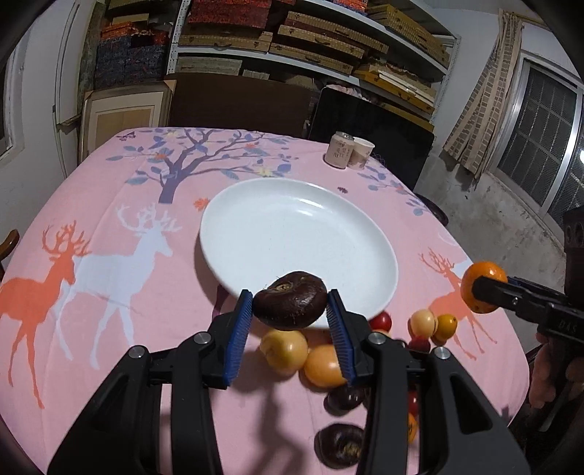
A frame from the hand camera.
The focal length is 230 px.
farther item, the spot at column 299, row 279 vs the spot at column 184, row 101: the spot at column 184, row 101
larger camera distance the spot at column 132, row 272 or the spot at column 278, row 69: the spot at column 278, row 69
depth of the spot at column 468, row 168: 1075 millimeters
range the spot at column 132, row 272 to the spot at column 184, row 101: 1248 millimeters
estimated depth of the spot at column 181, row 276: 223 millimeters
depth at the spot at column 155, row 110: 956 millimeters
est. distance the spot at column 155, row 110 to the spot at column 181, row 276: 1248 millimeters
